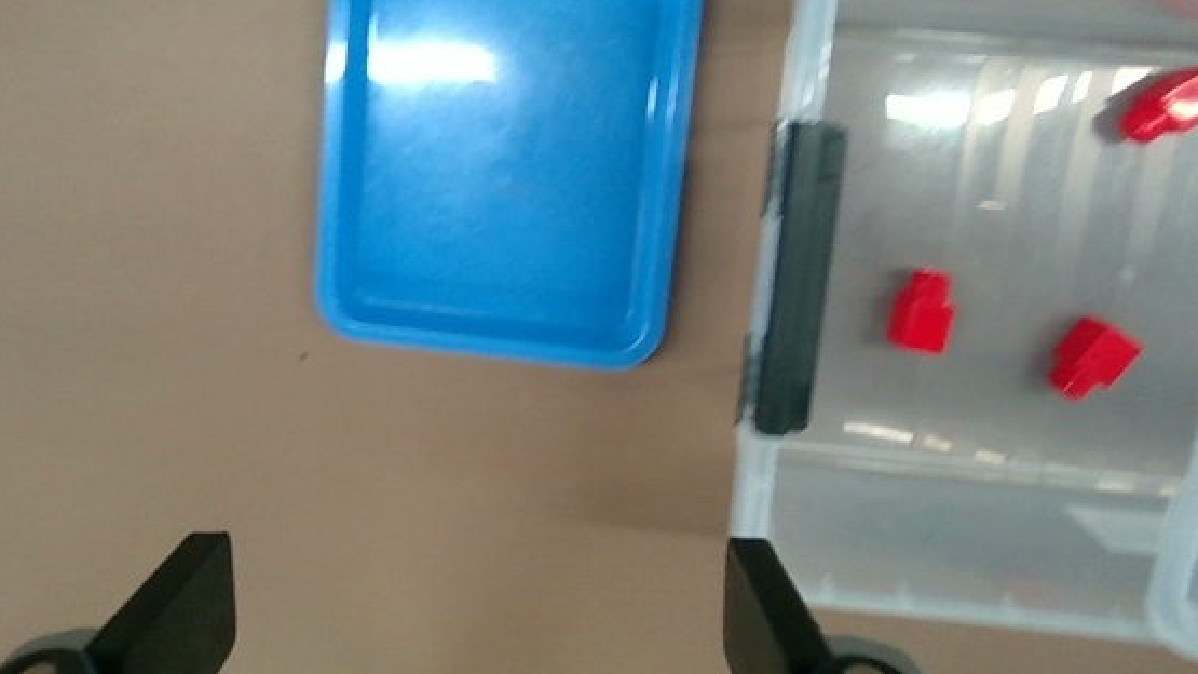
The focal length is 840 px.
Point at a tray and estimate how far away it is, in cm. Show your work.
Location: (514, 154)
Opposite edges: (325, 114), (687, 140)
Apparent span = sqrt((687 - 325)**2 + (140 - 114)**2) = 363 px
Actual span ~ 26.4 cm
Depth = focal length * actual span / apparent span = 840 * 26.4 / 363 = 61.1 cm
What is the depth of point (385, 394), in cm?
67.3
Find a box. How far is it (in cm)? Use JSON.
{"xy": [849, 478], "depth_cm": 64.1}
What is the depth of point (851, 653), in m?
0.114
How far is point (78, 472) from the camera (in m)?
0.707
